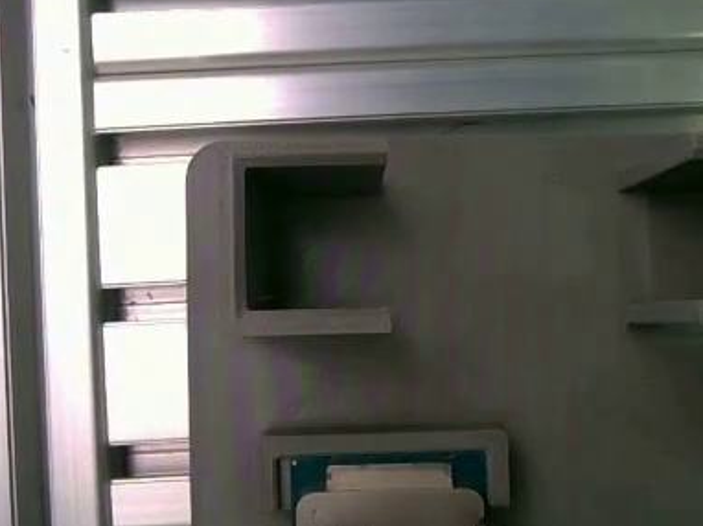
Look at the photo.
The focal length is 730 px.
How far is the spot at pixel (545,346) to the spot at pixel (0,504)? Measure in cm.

That's roughly 14.2 cm.

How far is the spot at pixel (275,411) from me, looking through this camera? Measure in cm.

About 17.8 cm from the camera.

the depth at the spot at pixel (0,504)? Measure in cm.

18.2 cm, roughly.

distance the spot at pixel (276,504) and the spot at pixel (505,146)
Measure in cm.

I get 10.3 cm.

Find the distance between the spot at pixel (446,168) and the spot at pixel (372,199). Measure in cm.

That's roughly 2.0 cm.

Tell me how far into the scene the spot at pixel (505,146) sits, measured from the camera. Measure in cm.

Estimated at 18.3 cm.

